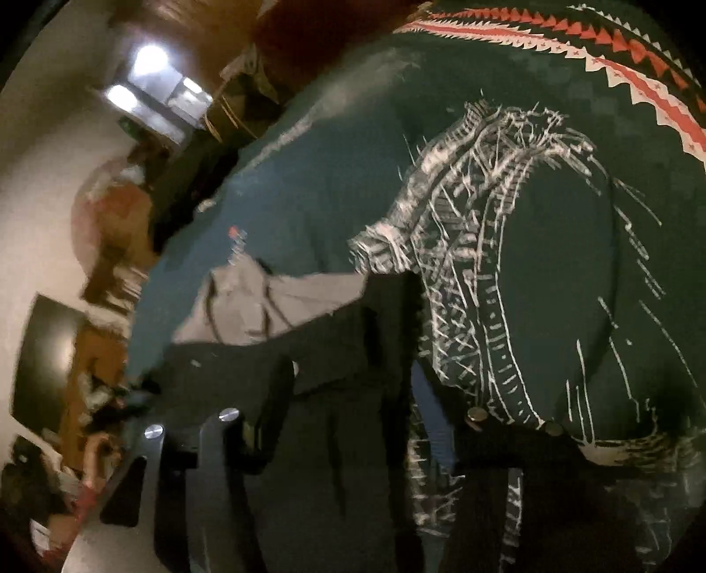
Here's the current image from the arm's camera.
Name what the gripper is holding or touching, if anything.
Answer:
Apparently some black fabric
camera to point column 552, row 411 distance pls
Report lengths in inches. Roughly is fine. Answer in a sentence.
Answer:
It's about 4 in away.
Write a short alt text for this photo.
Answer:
A gripper's view of dark and grey cloth on a dark green patterned fabric in a dim, cluttered room.
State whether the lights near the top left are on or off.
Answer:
On
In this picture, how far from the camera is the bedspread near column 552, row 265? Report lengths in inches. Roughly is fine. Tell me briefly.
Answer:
Roughly 5 in from the viewpoint.
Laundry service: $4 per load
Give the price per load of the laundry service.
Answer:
$4
